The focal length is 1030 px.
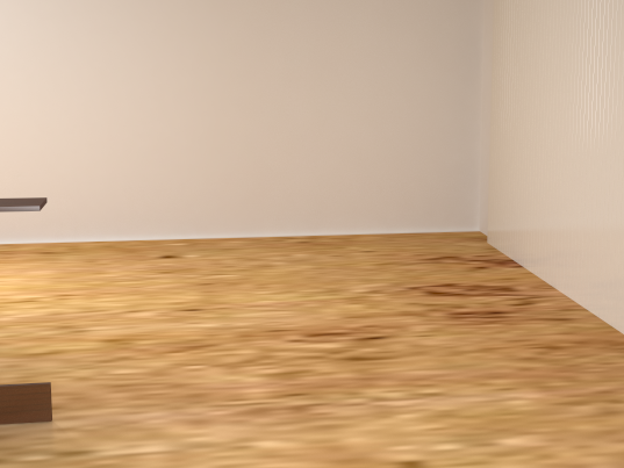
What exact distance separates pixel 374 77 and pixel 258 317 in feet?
8.67

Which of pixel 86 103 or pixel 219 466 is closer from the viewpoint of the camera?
pixel 219 466

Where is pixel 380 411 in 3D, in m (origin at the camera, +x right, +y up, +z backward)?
(0.26, -0.67, -3.89)

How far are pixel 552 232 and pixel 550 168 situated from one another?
366mm

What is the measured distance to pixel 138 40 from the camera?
700 cm

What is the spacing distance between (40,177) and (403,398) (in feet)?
12.8

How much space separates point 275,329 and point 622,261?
1.70 m

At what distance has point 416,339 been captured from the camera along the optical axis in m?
4.80

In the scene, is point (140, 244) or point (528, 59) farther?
point (140, 244)

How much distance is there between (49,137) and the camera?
7.06 meters

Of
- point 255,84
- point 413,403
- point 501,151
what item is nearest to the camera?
point 413,403

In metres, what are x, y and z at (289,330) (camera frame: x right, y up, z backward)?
(-0.10, -0.46, -4.98)

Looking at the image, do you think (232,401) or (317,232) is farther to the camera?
(317,232)

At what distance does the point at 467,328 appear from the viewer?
4983 mm

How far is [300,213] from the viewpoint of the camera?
24.1ft

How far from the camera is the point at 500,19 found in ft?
21.8

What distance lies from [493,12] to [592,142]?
2.14 m

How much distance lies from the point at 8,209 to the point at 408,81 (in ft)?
13.7

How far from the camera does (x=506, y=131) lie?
6.58 metres

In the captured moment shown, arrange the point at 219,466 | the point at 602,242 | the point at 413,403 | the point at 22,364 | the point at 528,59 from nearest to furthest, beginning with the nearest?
the point at 219,466 < the point at 413,403 < the point at 22,364 < the point at 602,242 < the point at 528,59

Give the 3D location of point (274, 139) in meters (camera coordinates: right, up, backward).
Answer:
(-0.26, 0.66, -7.24)

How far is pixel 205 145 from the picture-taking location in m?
7.19

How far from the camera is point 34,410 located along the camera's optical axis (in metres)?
3.82
